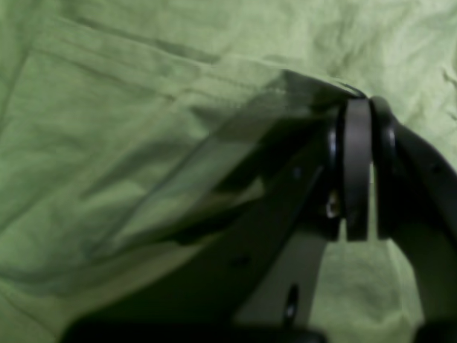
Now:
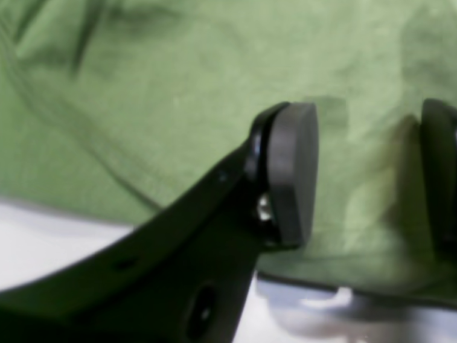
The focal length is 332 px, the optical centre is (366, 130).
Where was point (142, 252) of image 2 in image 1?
on the gripper
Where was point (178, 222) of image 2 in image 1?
on the gripper
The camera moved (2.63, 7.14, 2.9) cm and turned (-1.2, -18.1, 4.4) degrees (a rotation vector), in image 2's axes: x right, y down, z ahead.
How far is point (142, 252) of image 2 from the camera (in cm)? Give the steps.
Same point in image 1: it moves with the camera, so can't triangulate
Depth ~ 5.7 cm
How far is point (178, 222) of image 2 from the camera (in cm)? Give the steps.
Same point in image 1: it moves with the camera, so can't triangulate
Depth ~ 6.5 cm
